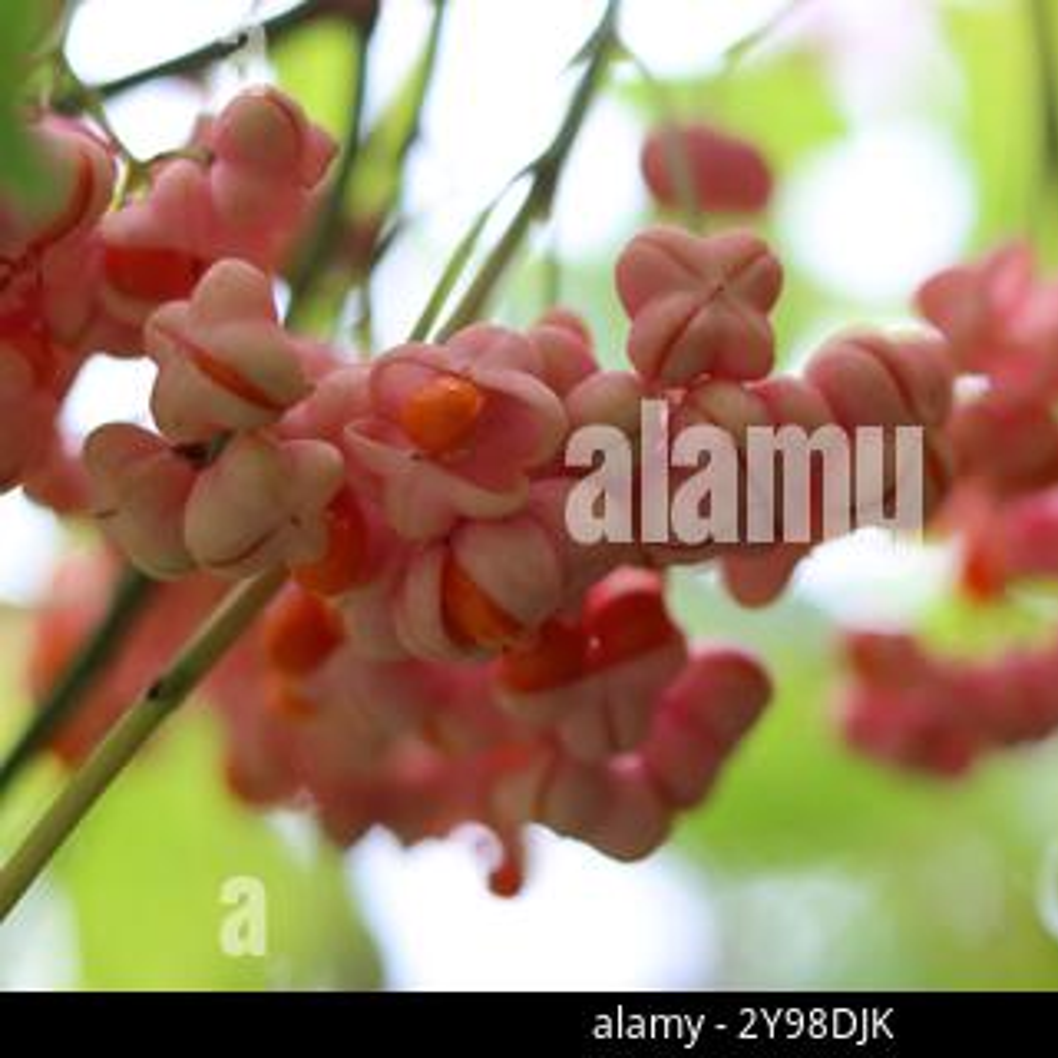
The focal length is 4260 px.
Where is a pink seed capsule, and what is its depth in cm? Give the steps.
Location: (705, 170)
Opposite edges: (643, 153), (772, 186)
Size in the image = √((772 − 643)² + (186 − 153)²) = 133 px
Physical size ≈ 1.2 cm
Distance from the camera = focal length × physical size / size in the image = 4260 × 1.2 / 133 = 38.4 cm
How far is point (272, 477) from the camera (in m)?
0.296
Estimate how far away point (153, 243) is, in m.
0.305
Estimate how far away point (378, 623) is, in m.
0.308
